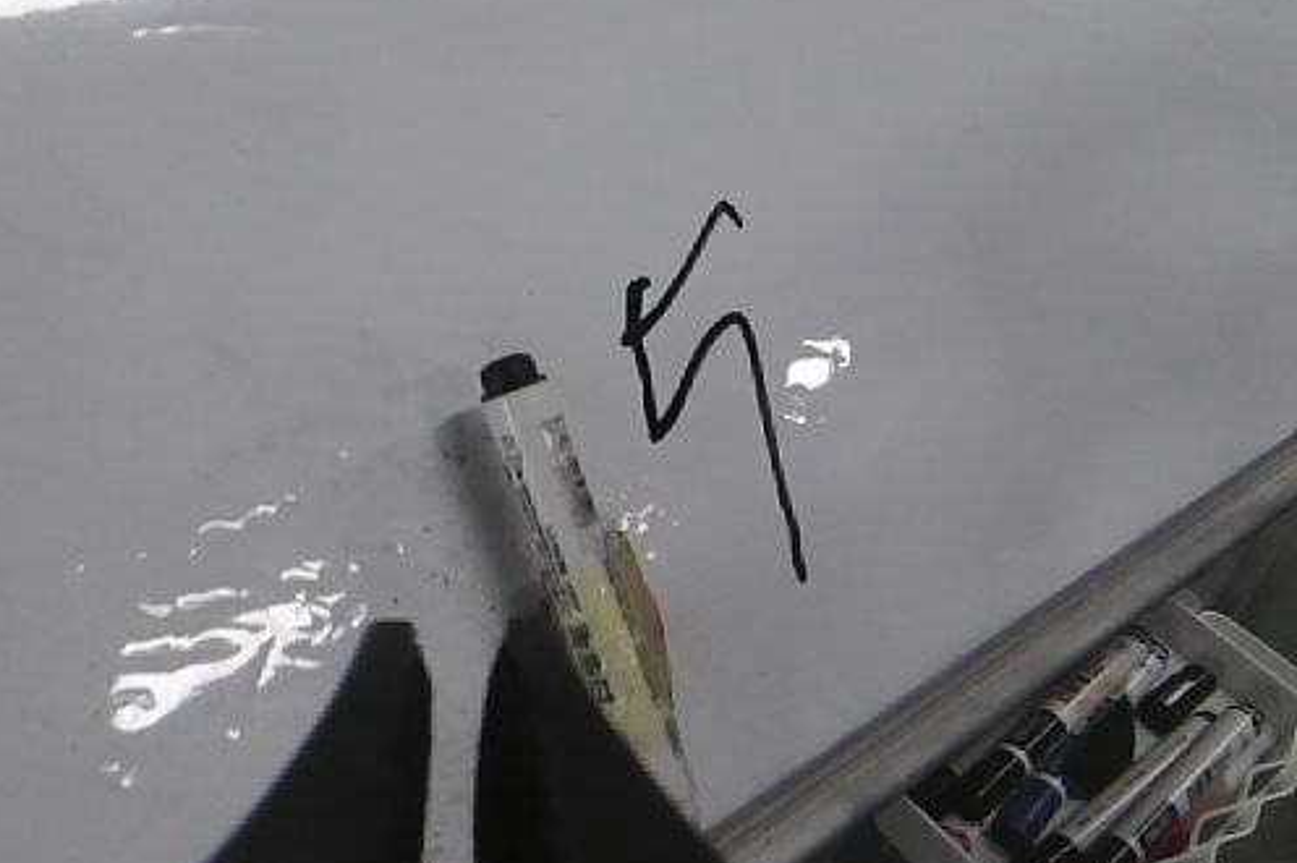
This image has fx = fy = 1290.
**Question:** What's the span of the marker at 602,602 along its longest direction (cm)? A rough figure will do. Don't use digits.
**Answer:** twelve centimetres

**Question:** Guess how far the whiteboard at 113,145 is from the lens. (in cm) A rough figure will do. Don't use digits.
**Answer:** twenty-eight centimetres

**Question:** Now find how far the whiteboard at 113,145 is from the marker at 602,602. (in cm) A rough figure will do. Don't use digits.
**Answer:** fifteen centimetres

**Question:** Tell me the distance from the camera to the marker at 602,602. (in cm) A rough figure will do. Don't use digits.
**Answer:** twenty-eight centimetres

